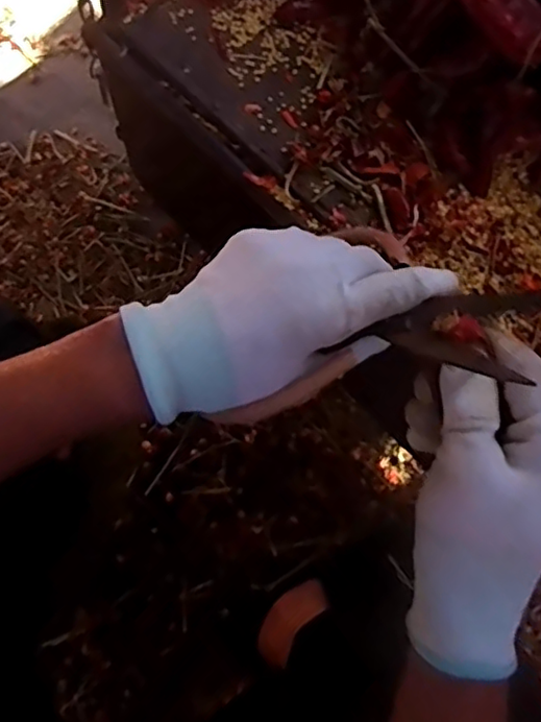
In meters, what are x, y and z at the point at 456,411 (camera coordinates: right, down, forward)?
(0.081, 0.021, 0.292)

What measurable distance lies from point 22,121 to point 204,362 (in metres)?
0.757

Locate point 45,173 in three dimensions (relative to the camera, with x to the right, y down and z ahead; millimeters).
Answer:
(-325, -270, 893)

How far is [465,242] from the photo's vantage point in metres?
0.435

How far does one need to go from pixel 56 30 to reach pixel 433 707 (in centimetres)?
97.8

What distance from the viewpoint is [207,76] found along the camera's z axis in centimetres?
45.2

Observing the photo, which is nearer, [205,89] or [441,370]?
[441,370]

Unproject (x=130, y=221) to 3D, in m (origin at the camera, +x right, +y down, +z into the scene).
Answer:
(-0.193, -0.193, 0.869)

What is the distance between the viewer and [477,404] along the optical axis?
291 mm

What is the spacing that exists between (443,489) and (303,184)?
23.8cm

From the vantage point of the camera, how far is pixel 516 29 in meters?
0.393

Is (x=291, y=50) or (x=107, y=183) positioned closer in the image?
(x=291, y=50)

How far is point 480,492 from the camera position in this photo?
280 mm

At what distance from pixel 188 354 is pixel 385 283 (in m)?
0.101

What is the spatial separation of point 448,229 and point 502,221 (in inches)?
1.45

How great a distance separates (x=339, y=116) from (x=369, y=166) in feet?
0.139

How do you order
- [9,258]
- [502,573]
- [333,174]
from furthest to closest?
[9,258] > [333,174] > [502,573]

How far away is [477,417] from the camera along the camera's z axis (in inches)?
11.35

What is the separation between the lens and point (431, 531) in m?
0.292

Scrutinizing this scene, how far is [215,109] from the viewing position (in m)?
0.449

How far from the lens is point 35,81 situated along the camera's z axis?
908mm

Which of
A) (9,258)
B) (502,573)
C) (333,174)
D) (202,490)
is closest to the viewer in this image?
(502,573)

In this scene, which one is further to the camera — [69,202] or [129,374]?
[69,202]
